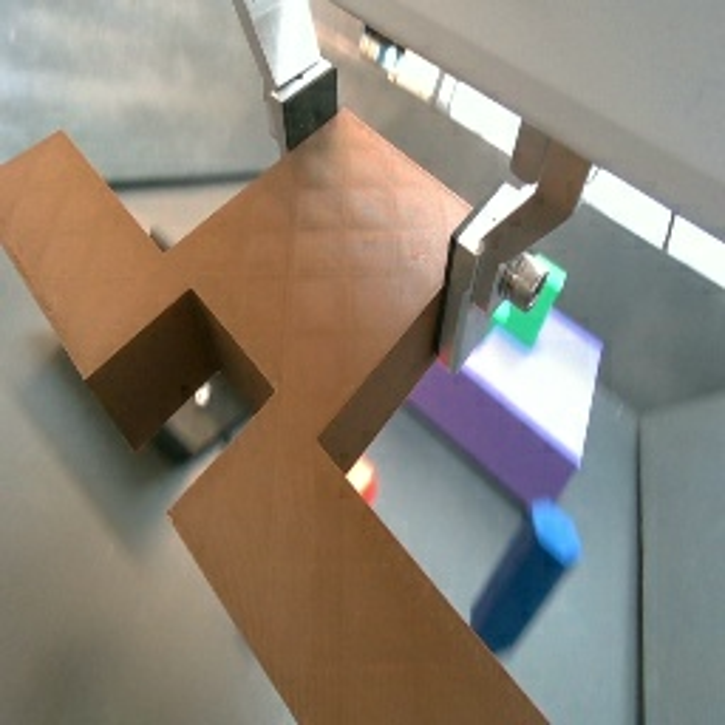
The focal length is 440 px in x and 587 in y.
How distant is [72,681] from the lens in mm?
177

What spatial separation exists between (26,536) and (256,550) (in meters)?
0.177

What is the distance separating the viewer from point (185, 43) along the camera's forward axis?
0.535 meters

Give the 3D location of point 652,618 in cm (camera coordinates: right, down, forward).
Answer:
(20.9, 13.5, 30.6)

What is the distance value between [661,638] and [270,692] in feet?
0.854

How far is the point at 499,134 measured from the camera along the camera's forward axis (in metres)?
0.690

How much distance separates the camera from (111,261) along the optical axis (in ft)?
0.414

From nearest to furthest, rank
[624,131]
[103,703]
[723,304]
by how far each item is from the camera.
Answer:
[624,131] → [103,703] → [723,304]

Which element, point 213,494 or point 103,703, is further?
point 103,703

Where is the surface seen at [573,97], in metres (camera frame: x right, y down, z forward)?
(0.032, -0.029, 0.063)

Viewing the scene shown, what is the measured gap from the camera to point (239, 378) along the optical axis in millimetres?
133

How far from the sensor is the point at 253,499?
9.8 cm

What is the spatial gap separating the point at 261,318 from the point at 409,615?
0.067 meters

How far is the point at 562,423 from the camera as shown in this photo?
0.349 meters

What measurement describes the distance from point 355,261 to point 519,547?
0.119 meters

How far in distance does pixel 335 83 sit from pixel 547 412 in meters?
0.277

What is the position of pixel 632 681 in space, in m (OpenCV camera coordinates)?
(0.180, 0.155, 0.282)

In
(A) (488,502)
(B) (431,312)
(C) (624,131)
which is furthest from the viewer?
(A) (488,502)

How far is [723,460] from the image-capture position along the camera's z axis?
16.11 inches

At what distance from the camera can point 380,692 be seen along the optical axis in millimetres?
81

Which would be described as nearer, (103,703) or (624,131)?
(624,131)

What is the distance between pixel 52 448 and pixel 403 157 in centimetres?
22.1
